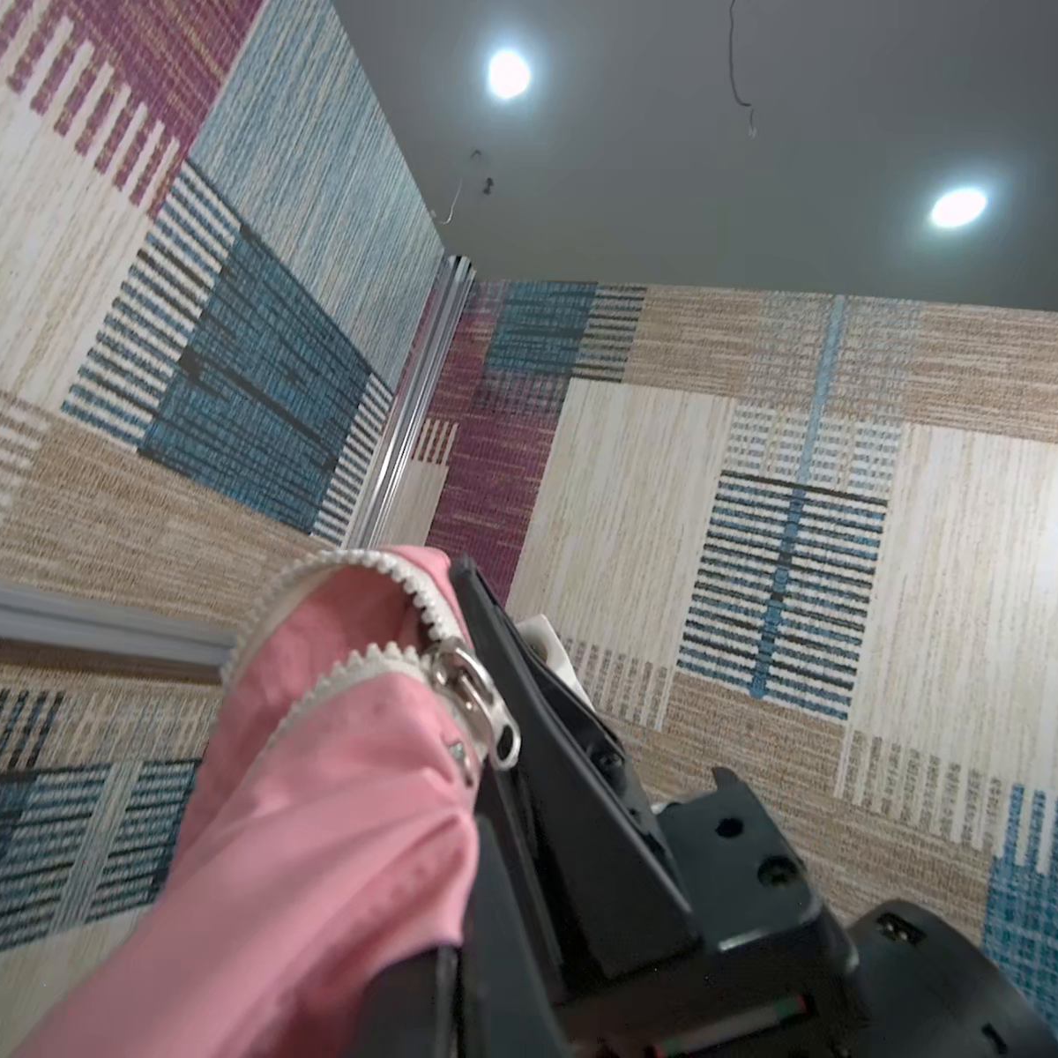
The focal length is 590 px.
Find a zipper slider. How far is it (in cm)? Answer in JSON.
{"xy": [458, 677], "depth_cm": 11.3}
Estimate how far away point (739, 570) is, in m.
0.636
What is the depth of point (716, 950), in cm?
11.0
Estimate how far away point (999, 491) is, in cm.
57.3
